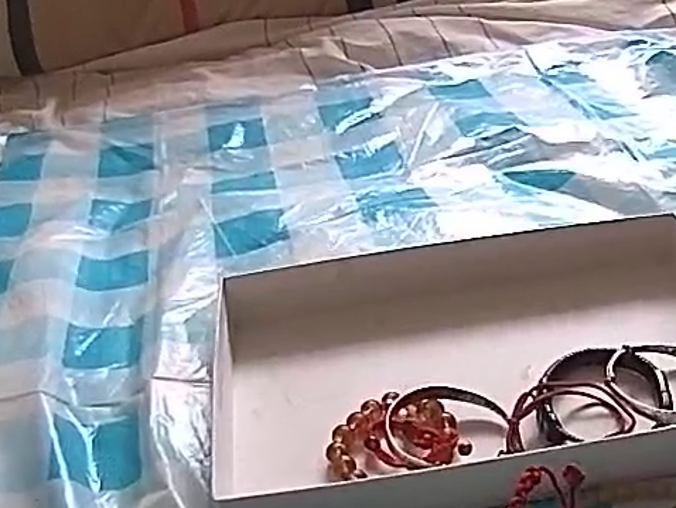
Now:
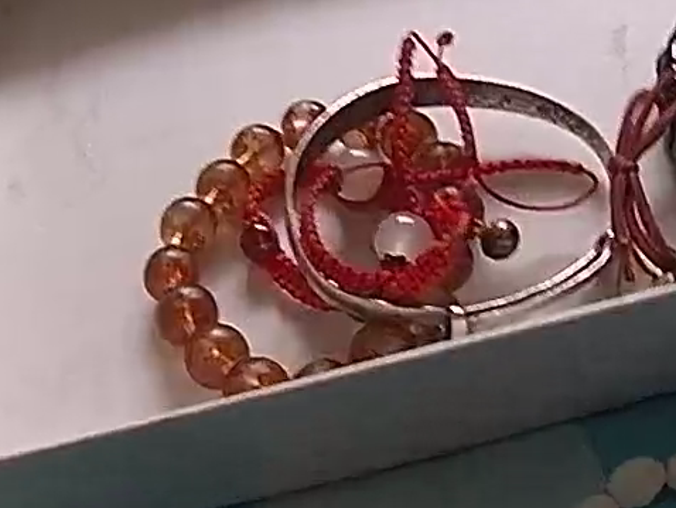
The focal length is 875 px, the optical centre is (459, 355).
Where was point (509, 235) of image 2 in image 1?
[468, 447]
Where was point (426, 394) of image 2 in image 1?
[433, 494]
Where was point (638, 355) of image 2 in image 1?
[505, 482]
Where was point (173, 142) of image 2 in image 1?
[330, 400]
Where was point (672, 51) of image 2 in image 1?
[543, 379]
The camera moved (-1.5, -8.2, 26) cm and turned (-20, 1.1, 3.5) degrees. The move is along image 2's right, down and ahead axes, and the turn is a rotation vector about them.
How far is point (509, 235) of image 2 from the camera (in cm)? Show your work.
Same point in image 1: (468, 447)
Lens distortion: small
With the camera's turn undone = (468, 447) rotated by (20, -1.1, -3.5) degrees = (447, 137)
Parallax in y = 137 − 235 = -98 px
Pixels from centre = 137 − 355 = -218 px
Depth = (focal length × move down − pixels from centre × move ahead) ÷ parallax = (875 × (-8.2) − (-218) × 26) ÷ (-98) = (-7175 − (-5668)) ÷ (-98) = -1507 ÷ (-98) = 15.4 cm
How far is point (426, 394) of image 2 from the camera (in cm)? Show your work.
Same point in image 1: (433, 494)
Lens distortion: small
With the camera's turn undone = (433, 494) rotated by (20, -1.1, -3.5) degrees = (415, 187)
Parallax in y = 187 − 394 = -207 px
Pixels from centre = 187 − 355 = -168 px
Depth = (focal length × move down − pixels from centre × move ahead) ÷ parallax = (875 × (-8.2) − (-168) × 26) ÷ (-207) = (-7175 − (-4368)) ÷ (-207) = -2807 ÷ (-207) = 13.6 cm
